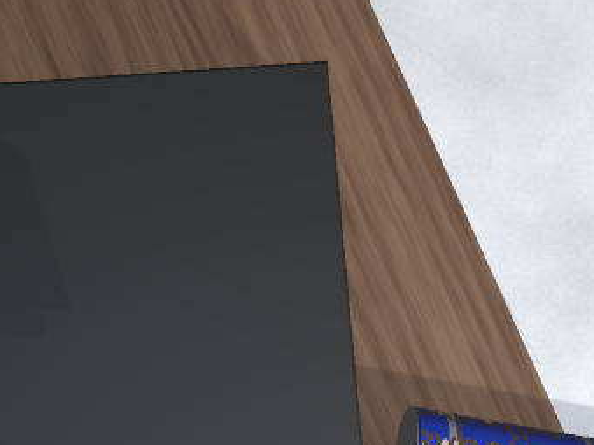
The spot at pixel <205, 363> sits 155 mm from the camera.
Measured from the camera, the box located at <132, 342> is 153 mm away.
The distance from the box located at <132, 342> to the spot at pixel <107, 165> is 37 mm.
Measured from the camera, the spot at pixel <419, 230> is 201 mm away.
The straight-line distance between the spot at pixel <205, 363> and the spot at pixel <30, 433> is 39 mm.
